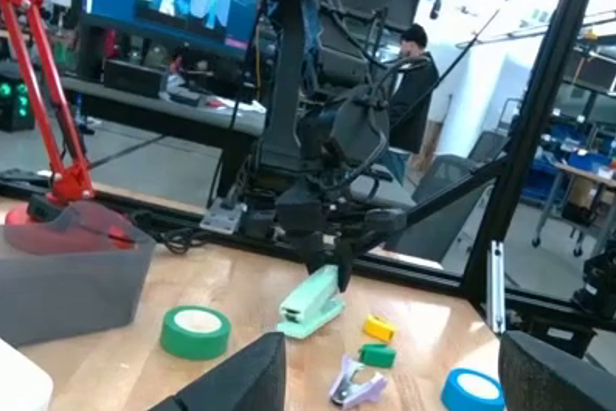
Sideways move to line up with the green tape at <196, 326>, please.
The left/right gap between the gripper fingers and the green tape at <196, 326> measures 14.8 cm to the left.

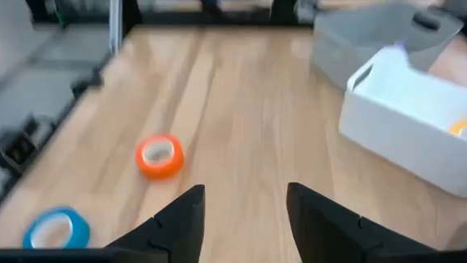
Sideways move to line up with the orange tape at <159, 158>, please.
The left/right gap between the gripper fingers and the orange tape at <159, 158> measures 9.5 cm to the left.

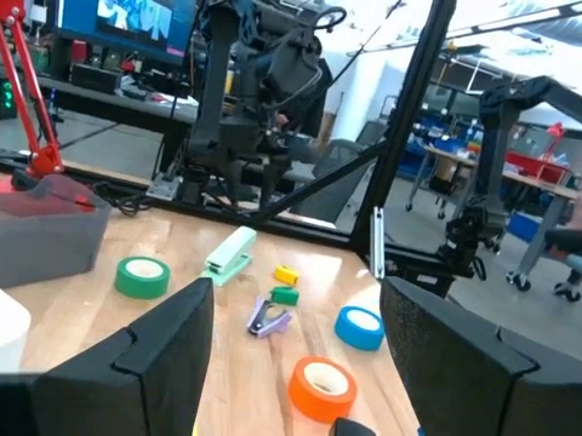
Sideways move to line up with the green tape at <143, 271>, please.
The left/right gap between the gripper fingers and the green tape at <143, 271> measures 14.8 cm to the left.

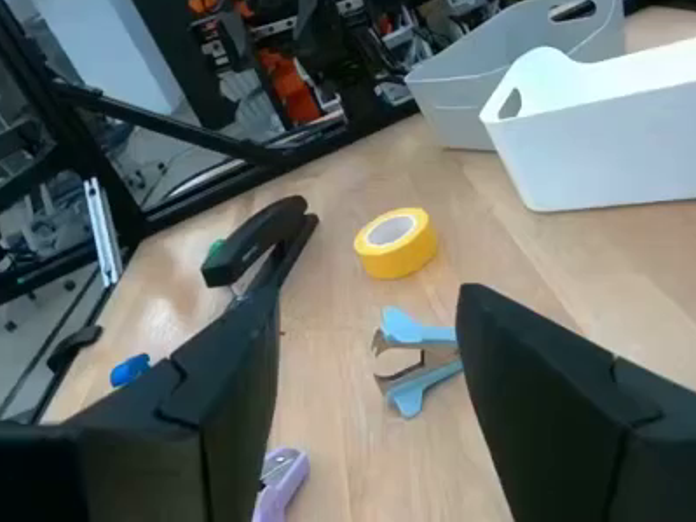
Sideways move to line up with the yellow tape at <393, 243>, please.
The left/right gap between the gripper fingers and the yellow tape at <393, 243> measures 4.9 cm to the right.

